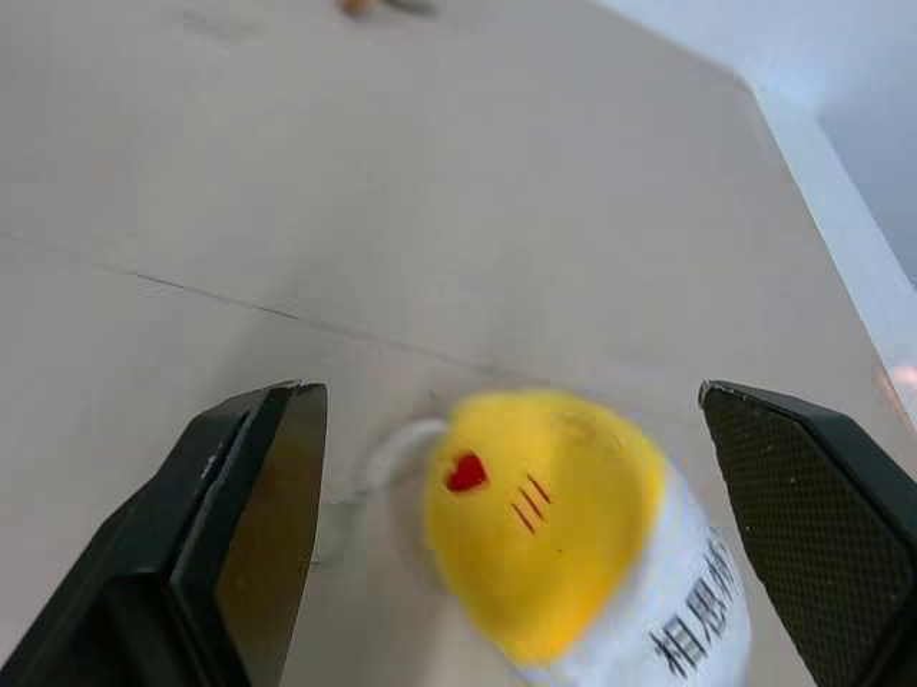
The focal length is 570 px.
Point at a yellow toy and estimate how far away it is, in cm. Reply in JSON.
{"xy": [546, 485], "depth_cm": 13.7}
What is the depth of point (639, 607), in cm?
12.3
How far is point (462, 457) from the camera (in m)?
0.149
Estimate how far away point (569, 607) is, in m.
0.127
